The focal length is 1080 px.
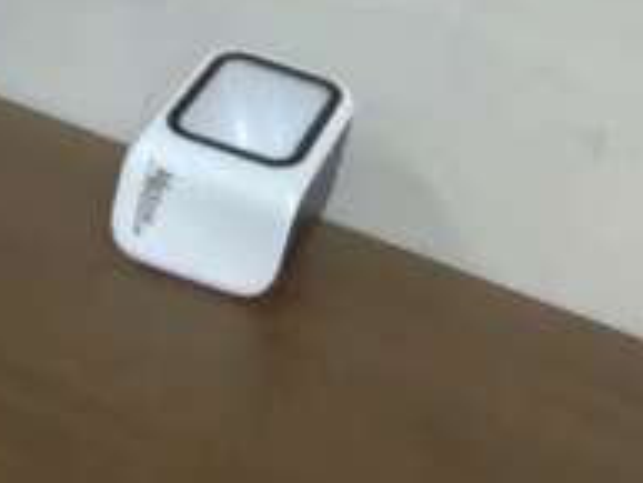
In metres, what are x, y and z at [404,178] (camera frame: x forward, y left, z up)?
(0.647, -0.050, 0.036)

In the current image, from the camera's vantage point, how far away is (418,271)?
63.6 cm

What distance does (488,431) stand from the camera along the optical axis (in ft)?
1.61

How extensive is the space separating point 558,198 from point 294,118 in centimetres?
15.9

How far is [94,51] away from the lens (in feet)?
2.29

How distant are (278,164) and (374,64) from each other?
12.1 cm

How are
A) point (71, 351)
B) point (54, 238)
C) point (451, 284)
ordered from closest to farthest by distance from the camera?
point (71, 351)
point (54, 238)
point (451, 284)

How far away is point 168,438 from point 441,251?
0.27 metres

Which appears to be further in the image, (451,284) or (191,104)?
(451,284)

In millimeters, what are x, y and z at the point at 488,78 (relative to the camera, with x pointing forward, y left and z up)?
(610, -94, 90)

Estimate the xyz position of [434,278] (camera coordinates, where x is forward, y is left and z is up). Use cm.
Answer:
(63.2, -6.7, -2.2)

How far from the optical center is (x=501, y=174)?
24.58 inches

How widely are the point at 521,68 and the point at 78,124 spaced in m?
0.29

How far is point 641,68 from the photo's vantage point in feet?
1.90

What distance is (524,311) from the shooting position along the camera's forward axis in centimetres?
61.6

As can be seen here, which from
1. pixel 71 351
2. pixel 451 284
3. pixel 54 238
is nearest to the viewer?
pixel 71 351

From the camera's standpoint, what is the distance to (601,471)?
0.48 metres

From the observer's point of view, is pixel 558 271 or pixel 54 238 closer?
pixel 54 238

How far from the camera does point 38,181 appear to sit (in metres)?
0.63

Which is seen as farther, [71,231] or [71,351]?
[71,231]

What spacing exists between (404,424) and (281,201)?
12.6cm

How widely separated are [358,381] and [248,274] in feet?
0.27

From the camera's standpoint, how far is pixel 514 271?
2.098ft
